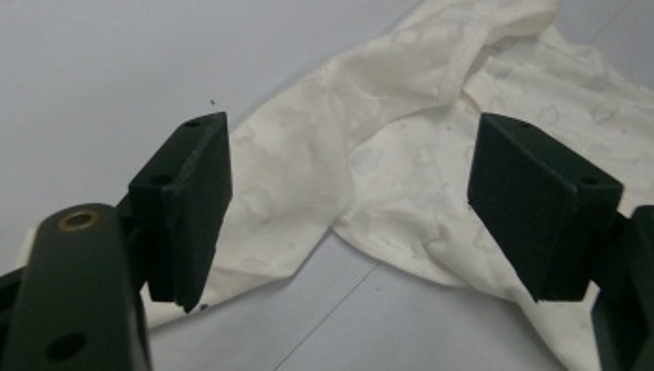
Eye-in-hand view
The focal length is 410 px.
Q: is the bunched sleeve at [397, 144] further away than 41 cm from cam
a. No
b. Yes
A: a
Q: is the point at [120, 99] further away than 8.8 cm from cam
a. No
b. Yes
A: b
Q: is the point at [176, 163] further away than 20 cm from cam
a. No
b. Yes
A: a
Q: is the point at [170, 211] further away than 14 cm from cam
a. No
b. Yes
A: a
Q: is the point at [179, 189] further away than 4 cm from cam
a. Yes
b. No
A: a
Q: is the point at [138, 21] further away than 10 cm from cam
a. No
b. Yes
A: b
